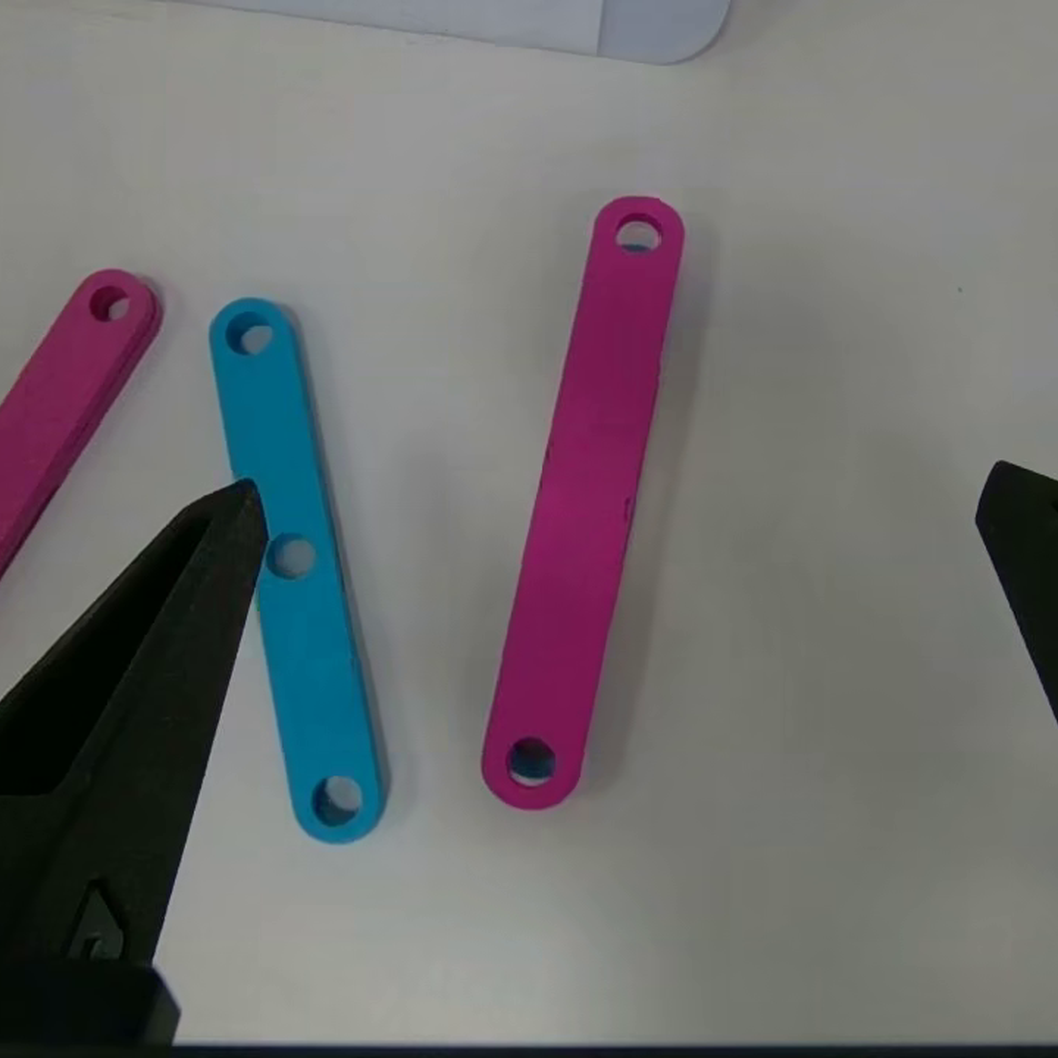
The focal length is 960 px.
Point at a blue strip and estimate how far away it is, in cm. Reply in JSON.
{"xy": [316, 678], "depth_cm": 19.3}
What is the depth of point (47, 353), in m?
0.208
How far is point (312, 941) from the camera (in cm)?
19.1
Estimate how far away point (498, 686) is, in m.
0.186
